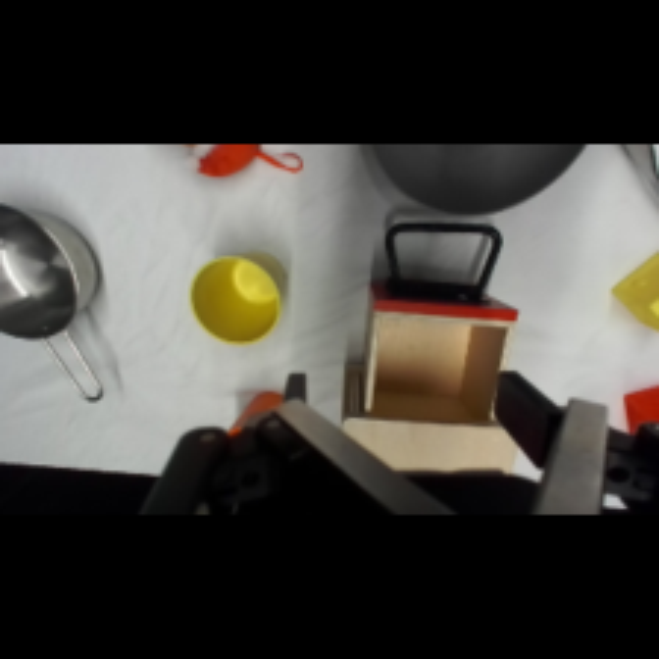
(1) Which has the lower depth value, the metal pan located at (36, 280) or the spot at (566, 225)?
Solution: spot at (566, 225)
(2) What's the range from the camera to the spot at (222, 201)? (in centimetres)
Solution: 35.7
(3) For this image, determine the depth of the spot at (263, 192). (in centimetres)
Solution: 35.1
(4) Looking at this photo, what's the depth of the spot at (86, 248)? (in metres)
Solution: 0.376
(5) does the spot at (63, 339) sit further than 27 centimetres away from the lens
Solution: Yep
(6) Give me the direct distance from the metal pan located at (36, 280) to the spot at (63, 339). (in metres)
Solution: 0.072
